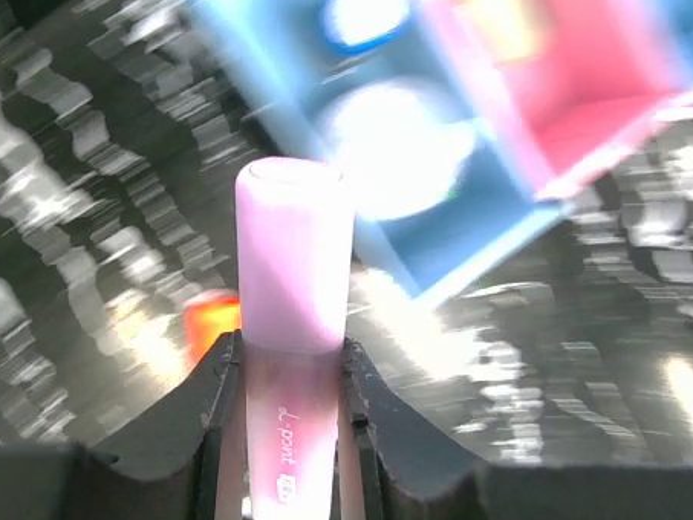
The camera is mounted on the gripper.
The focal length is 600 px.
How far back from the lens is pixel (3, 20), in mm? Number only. 265
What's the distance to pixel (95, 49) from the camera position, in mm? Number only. 276
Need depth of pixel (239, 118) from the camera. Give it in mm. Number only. 296
